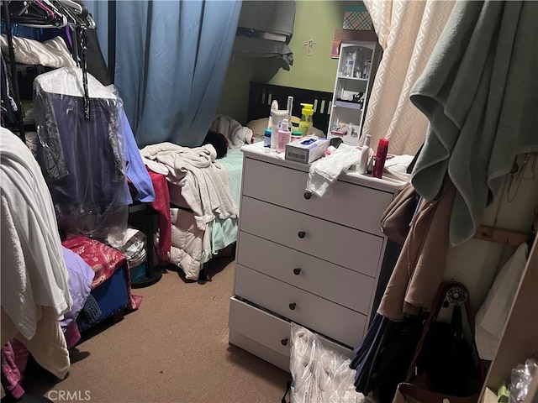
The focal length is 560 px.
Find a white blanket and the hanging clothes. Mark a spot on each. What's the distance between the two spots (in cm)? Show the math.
White blanket: at (197, 180), depth ≈ 301.7 cm
Hanging clothes: at (82, 153), depth ≈ 256.2 cm
Offset in the image plane ≈ 47.8 cm
Depth offset = 301.7 − 256.2 = 45.5 cm
Distance = √(offset in the image plane² + depth offset²) = √(47.8² + 45.5²) = 66.0 cm
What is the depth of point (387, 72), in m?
2.544
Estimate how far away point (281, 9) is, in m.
3.622
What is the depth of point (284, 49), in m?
3.799
